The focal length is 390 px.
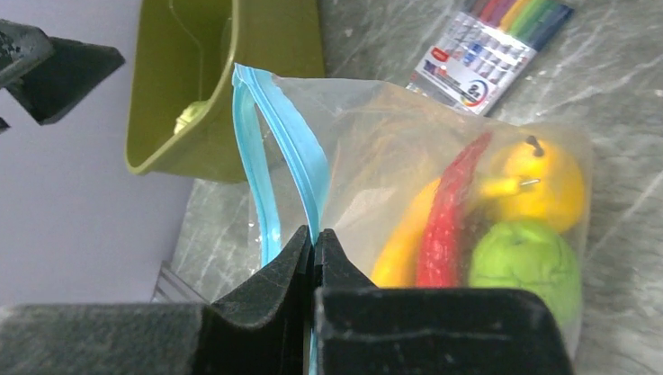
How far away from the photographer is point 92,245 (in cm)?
66.0

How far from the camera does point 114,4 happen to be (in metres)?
0.629

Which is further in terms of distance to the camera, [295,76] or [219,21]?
[219,21]

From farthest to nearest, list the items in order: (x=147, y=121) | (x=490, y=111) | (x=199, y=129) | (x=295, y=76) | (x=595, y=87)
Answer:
1. (x=147, y=121)
2. (x=295, y=76)
3. (x=199, y=129)
4. (x=490, y=111)
5. (x=595, y=87)

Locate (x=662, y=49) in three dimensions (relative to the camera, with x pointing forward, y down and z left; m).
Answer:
(0.275, -0.099, -0.236)

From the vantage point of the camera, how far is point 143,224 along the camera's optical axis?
0.712m

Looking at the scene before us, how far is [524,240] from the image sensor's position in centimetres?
23.7

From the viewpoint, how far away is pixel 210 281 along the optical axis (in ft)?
2.070

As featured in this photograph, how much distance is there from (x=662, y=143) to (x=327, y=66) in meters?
0.382

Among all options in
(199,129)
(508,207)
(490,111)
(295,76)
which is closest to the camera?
(508,207)

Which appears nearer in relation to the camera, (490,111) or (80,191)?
(490,111)

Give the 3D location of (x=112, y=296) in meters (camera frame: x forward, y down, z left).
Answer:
(0.697, 0.196, 0.393)

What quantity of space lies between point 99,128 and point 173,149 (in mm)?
292

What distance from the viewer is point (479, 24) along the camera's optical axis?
1.212ft

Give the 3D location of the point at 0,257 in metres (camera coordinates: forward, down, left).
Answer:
(0.577, 0.105, 0.495)

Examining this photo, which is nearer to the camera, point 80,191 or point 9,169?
point 9,169

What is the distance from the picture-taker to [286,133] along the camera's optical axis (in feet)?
0.523

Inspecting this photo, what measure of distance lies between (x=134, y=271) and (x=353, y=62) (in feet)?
1.793

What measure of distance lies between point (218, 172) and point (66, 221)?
12.16 inches

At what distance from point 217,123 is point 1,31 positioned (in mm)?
240

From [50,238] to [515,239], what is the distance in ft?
2.229

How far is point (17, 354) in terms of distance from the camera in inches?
1.28

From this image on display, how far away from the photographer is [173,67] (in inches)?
24.54
